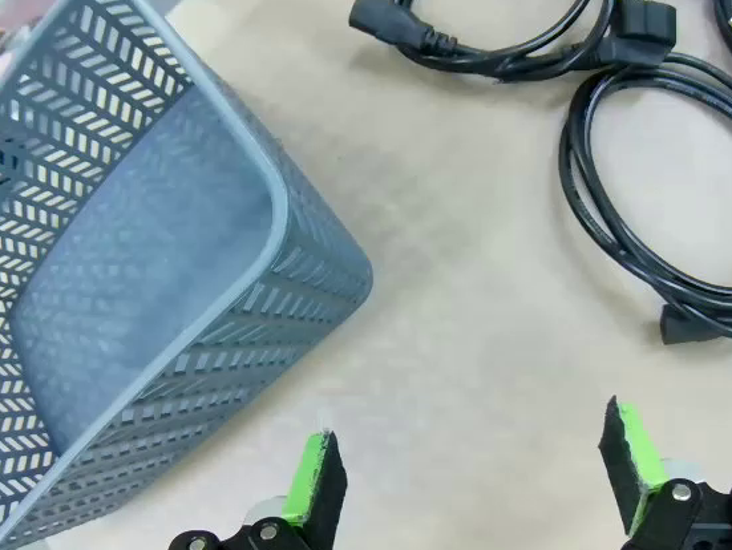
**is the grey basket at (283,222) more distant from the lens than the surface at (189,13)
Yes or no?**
no

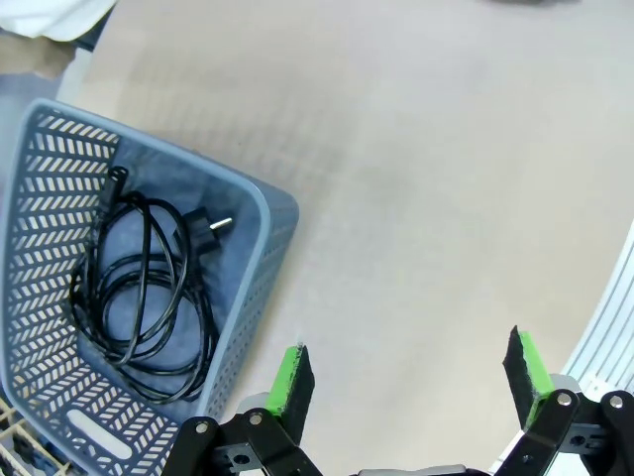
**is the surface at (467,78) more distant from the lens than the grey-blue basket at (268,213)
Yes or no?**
yes

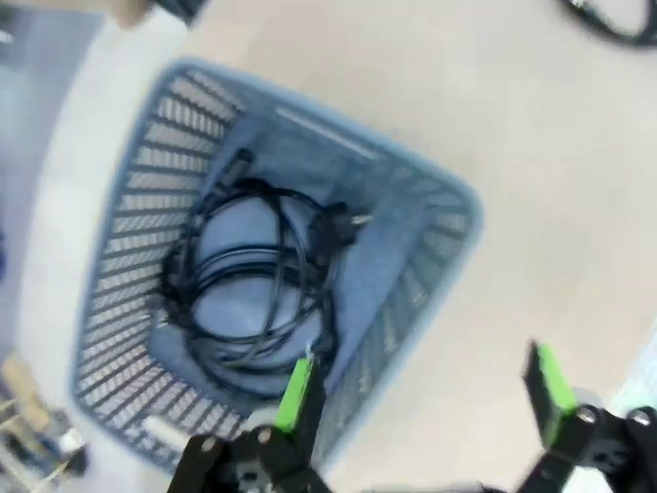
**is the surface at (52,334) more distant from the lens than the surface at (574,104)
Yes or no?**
yes

